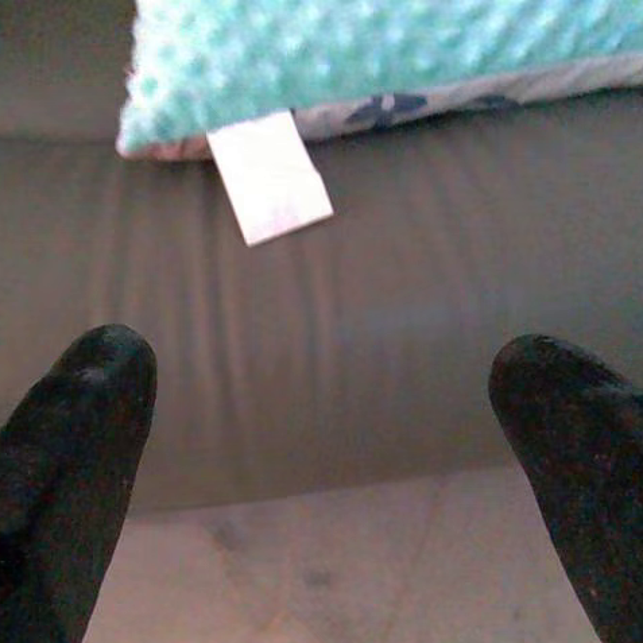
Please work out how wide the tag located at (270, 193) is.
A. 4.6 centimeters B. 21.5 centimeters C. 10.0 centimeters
A
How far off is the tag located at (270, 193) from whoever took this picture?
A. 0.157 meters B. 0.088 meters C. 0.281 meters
C
